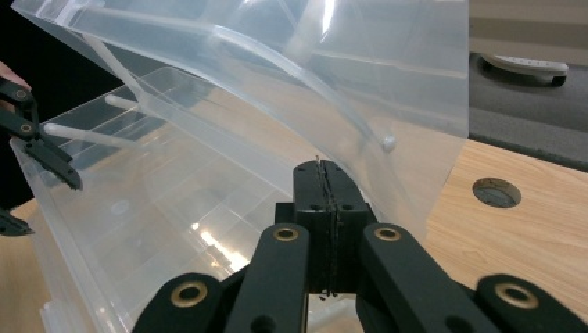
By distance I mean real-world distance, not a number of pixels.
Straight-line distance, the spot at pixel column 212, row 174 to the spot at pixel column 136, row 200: 4.5 in.
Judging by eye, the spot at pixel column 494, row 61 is 63.4 in from the camera.
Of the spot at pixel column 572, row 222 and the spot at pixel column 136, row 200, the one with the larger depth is the spot at pixel column 136, row 200.
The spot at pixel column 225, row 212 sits 15.3 in from the camera.
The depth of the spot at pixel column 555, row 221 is 12.4 in.
